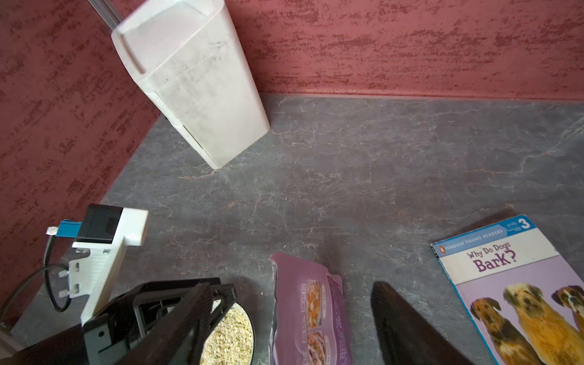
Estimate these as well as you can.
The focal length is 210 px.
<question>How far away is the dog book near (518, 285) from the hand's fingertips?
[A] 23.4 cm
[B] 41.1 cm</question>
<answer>B</answer>
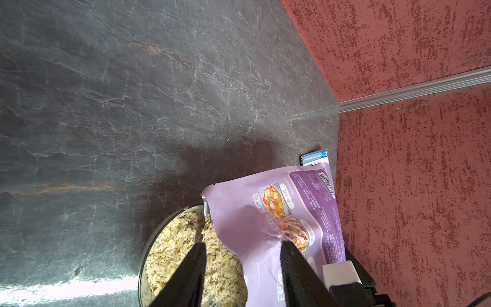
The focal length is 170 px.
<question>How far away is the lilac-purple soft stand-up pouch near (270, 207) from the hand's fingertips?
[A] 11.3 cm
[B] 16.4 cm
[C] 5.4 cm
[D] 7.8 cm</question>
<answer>A</answer>
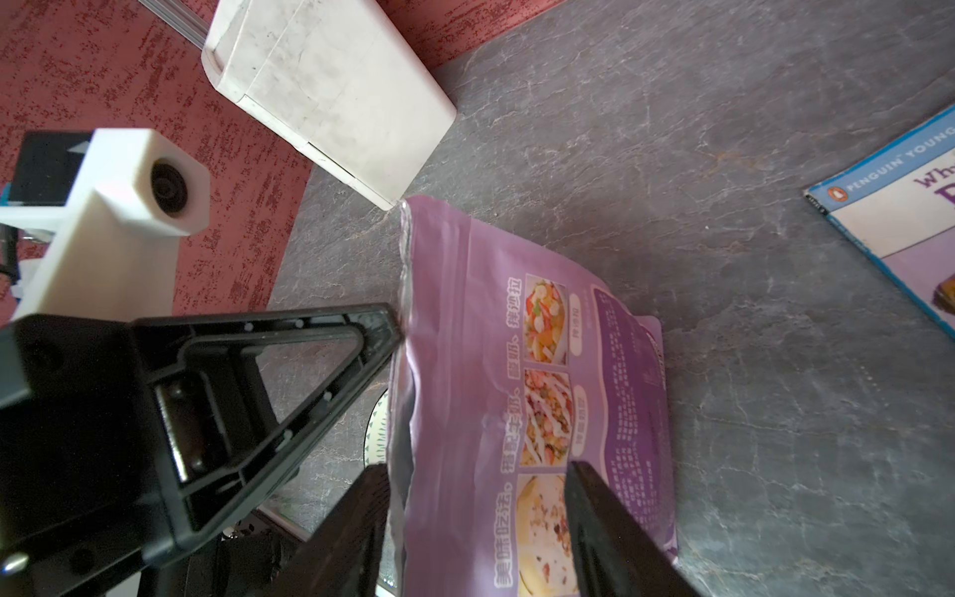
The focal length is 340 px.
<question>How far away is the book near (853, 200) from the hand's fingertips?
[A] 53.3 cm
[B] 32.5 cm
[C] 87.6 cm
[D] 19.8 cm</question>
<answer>B</answer>
